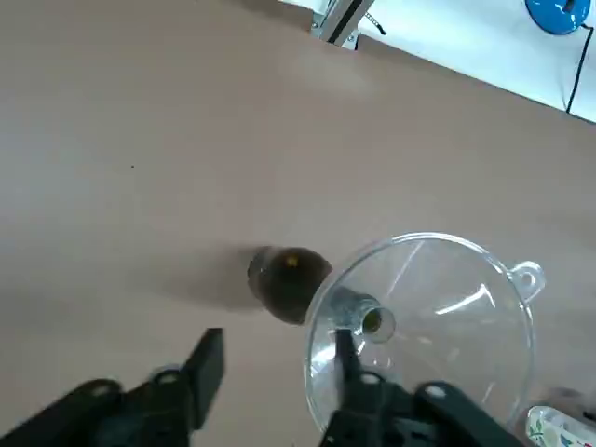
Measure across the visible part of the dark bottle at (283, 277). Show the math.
Real size: about 7.6 cm
Endpoints: (267, 308), (300, 248)
Size in pixels = sqrt((300 - 267)^2 + (308 - 248)^2) = 68 px
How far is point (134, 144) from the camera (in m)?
0.48
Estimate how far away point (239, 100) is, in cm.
51.8
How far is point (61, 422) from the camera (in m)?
0.09
